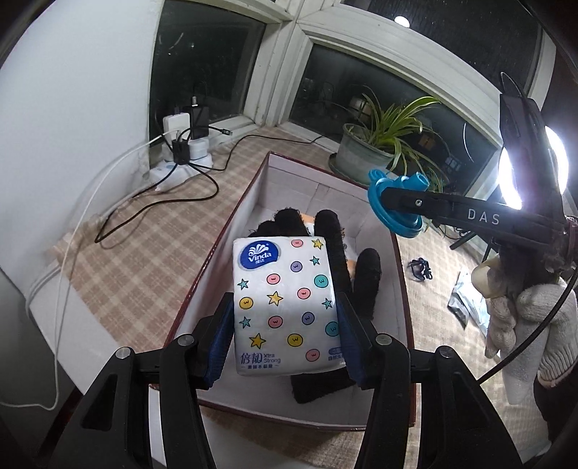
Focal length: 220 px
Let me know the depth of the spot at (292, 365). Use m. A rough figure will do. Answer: 0.10 m
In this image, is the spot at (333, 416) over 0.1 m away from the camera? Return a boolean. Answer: true
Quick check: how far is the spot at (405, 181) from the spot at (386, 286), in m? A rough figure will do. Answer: 0.12 m
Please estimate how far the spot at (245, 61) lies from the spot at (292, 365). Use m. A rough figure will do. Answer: 0.64 m
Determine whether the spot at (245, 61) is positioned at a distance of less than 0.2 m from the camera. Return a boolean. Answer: false
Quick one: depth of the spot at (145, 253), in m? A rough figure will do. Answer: 0.25 m
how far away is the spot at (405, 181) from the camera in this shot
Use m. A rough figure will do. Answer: 0.17 m
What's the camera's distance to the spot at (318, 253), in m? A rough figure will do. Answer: 0.12 m
